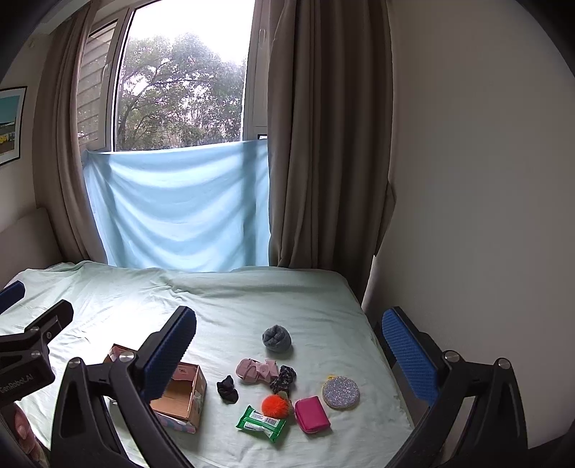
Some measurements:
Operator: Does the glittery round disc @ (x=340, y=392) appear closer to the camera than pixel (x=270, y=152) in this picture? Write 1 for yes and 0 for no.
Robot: 1
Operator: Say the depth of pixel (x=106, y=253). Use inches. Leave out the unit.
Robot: 44.9
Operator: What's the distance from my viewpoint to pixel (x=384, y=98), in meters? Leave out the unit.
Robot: 0.815
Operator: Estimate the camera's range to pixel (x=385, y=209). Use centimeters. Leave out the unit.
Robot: 100.9
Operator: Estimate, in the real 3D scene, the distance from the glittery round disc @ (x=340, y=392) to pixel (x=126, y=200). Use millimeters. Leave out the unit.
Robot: 1410
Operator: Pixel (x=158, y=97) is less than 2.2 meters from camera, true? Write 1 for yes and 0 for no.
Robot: 1
